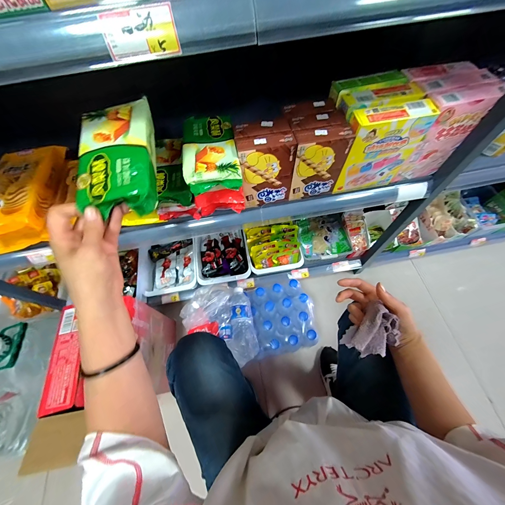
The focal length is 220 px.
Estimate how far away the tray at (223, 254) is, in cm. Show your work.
Edges: (196, 269), (250, 260)
True size ≈ 22.5 cm
Size in the image = sqrt((250 - 196)^2 + (269 - 260)^2) = 55 px
Distance from the camera = focal length * true size / size in the image = 220 * 22.5 / 55 = 90.0 cm
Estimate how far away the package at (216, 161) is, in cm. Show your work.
Edges: (195, 117), (195, 196)
True size ≈ 15.0 cm
Size in the image = 196 - 117 = 79 px
Distance from the camera = focal length * true size / size in the image = 220 * 15.0 / 79 = 41.8 cm
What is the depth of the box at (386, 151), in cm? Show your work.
Edges: (333, 192), (433, 103)
True size ≈ 27.3 cm
Size in the image = sqrt((433 - 333)^2 + (192 - 103)^2) = 134 px
Distance from the camera = focal length * true size / size in the image = 220 * 27.3 / 134 = 44.8 cm
